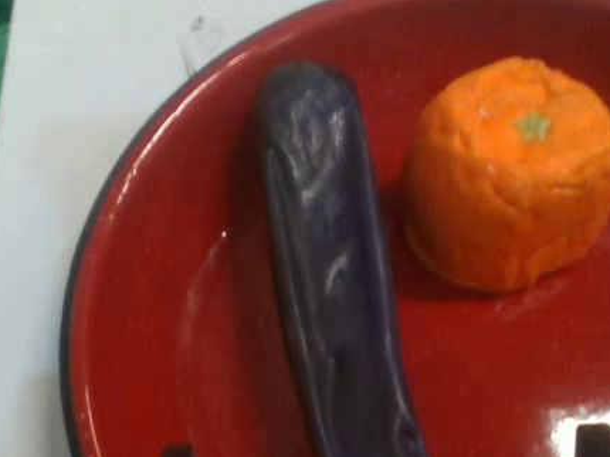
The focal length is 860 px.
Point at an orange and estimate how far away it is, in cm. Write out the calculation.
Pixel: (514, 166)
Edges: (474, 290), (549, 65)
Size in the image = √((549 − 474)² + (290 − 65)²) = 237 px
Real size ≈ 6.7 cm
Distance from the camera = focal length × real size / size in the image = 860 × 6.7 / 237 = 24.3 cm
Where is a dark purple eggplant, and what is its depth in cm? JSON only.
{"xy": [335, 287], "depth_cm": 24.0}
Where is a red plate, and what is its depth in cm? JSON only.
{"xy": [179, 345], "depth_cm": 27.0}
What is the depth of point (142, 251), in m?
0.269
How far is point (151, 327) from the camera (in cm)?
26.6
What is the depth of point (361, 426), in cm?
22.5
